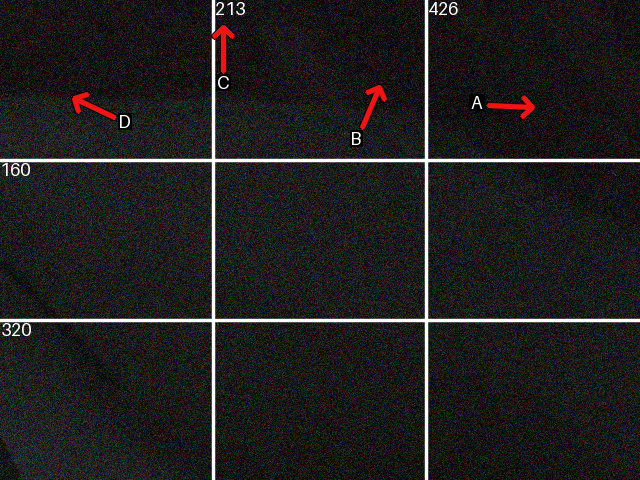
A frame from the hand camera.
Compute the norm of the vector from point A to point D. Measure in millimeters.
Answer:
129
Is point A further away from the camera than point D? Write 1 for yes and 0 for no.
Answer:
0
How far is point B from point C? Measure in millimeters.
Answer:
50
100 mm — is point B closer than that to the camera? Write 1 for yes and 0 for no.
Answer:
0
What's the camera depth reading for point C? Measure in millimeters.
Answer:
236
